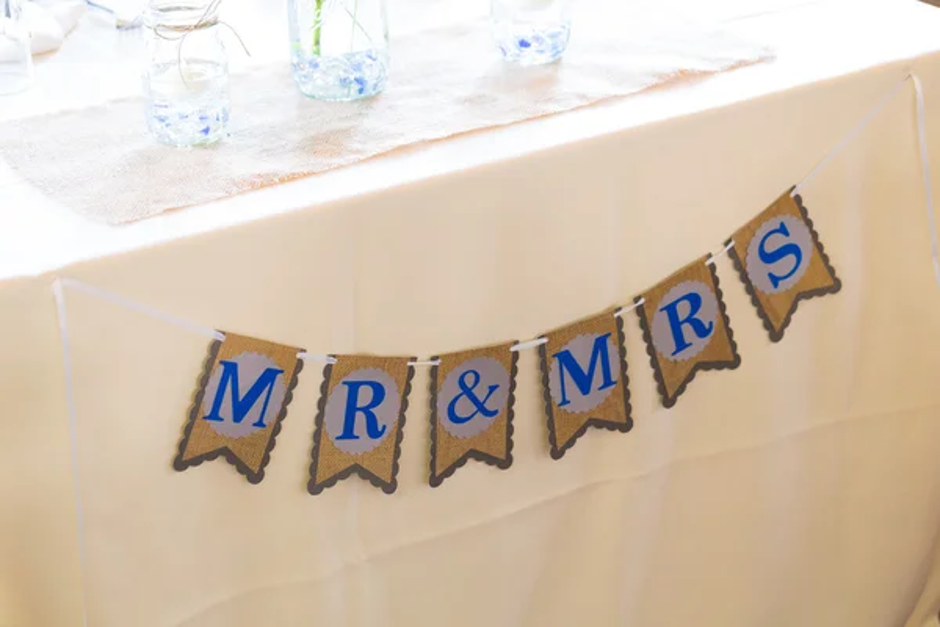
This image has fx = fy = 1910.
Q: Width across the burlap pennant flag near x=240, y=405, please. Give it in meters.
A: About 0.09 meters
Q: How far is the blue printed letter near x=248, y=397 from where the picture was taken in meters?
A: About 1.97 meters
Q: How wide must the gripper open to fit around the blue printed letter near x=248, y=397 in meters?
A: About 0.08 meters
Q: what depth is the wedding banner near x=494, y=372 at
Give it in meters.
A: About 2.13 meters
